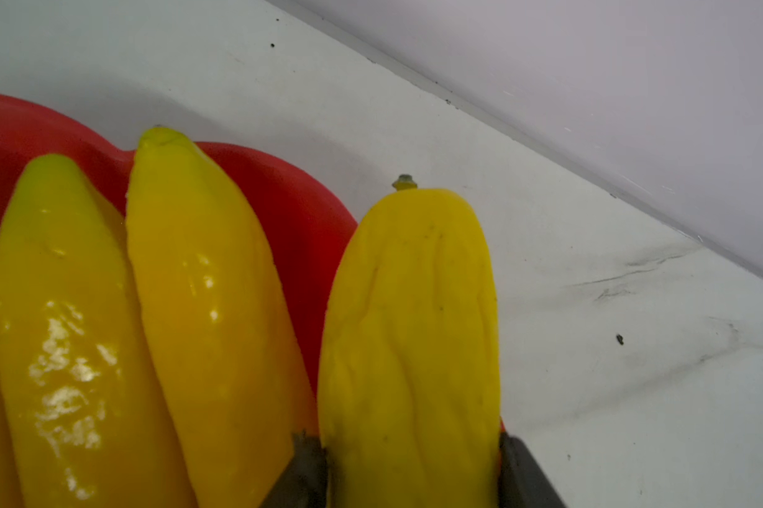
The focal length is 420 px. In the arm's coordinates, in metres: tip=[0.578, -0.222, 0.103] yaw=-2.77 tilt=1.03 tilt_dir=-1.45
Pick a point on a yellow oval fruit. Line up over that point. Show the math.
Yellow oval fruit: at (110, 500)
Spot straight below the gripper: (413, 467)
Offset right in the image ≈ -0.061 m
Offset up in the image ≈ -0.006 m
Image right, in the arm's axes = (cos(yaw), sin(yaw)) = (cos(-2.77), sin(-2.77)) = (-0.932, -0.363)
Image up, in the arm's axes = (-sin(yaw), cos(yaw)) = (0.363, -0.932)
Move = offset right · image right + offset up · image up = -0.061 · (-0.932, -0.363) + (-0.006) · (0.363, -0.932) = (0.055, 0.028) m
Goal = tip + move = (0.578, -0.222) + (0.055, 0.028) = (0.633, -0.194) m
Distance to move = √(0.055² + 0.028²) = 0.062 m
Lined up to begin with (within 0.02 m)? 0.062 ≥ 0.02, so no
